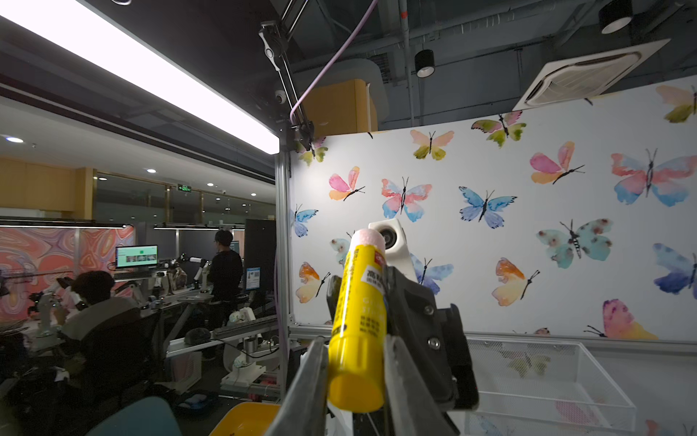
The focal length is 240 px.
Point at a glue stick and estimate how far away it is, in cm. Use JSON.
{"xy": [359, 329], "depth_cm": 9.9}
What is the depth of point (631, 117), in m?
0.575
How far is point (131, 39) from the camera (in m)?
0.342
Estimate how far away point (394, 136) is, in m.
0.730
